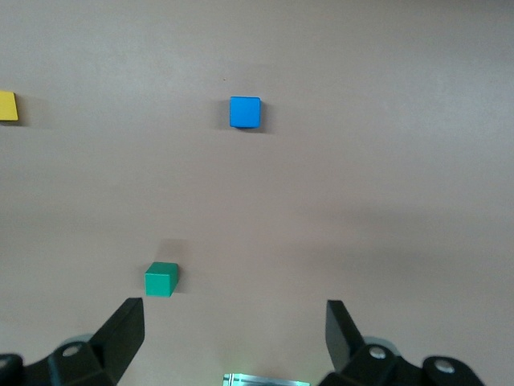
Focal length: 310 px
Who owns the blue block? I can't tell from the photo who owns the blue block.
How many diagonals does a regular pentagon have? Five diagonals.
Determine the physical width of the blue block at (245, 112). Something like 5.4 centimeters.
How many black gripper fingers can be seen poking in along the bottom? There are two black gripper fingers in view.
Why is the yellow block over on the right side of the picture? It's actually at the left edge.
